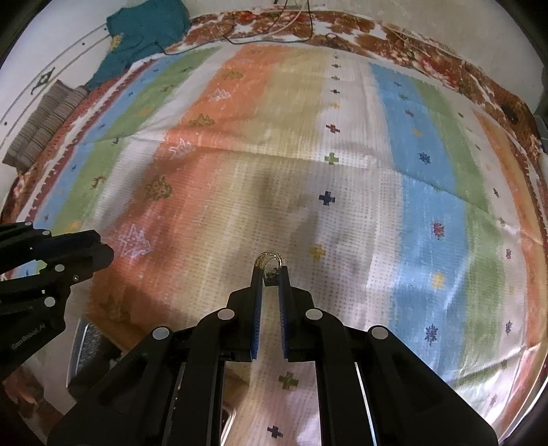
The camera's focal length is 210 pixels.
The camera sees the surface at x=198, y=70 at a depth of 347 millimetres.
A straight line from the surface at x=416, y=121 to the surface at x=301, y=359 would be 382 millimetres long.
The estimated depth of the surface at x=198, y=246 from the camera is 193 millimetres.
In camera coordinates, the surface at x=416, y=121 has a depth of 267 millimetres.
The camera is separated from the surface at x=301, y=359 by 67 millimetres.
